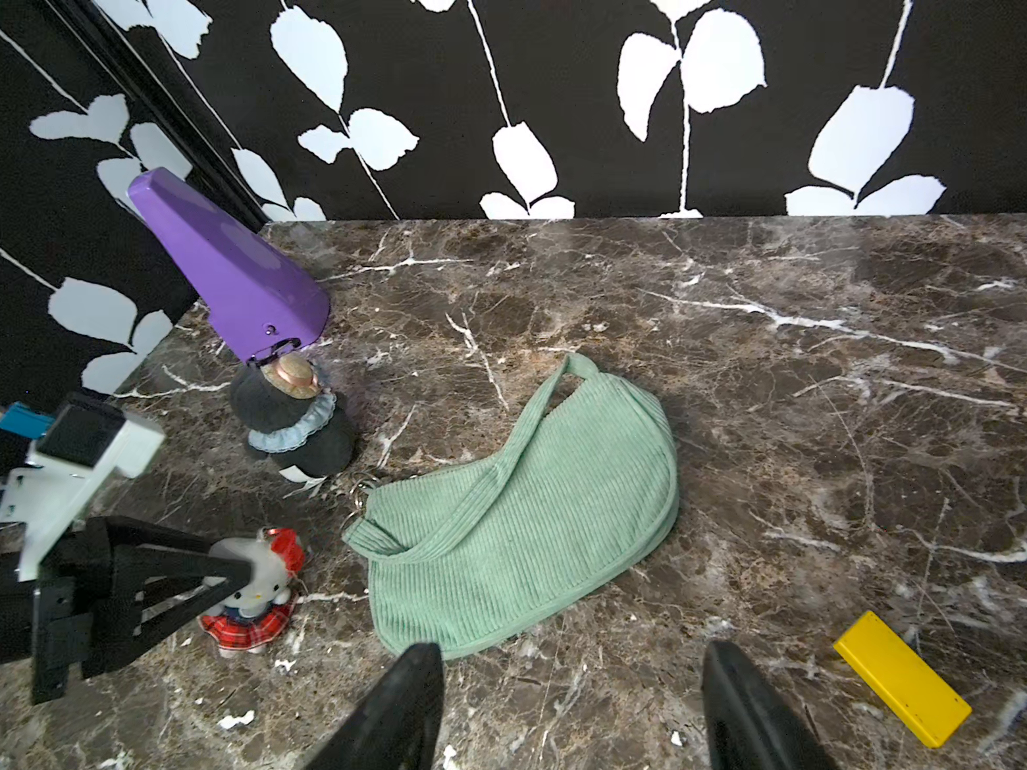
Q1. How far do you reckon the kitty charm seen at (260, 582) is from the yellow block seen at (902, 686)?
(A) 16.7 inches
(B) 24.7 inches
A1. (A)

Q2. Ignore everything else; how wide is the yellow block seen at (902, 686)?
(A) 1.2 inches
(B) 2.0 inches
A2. (A)

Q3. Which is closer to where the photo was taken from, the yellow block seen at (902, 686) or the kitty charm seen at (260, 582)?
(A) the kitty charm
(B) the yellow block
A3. (B)

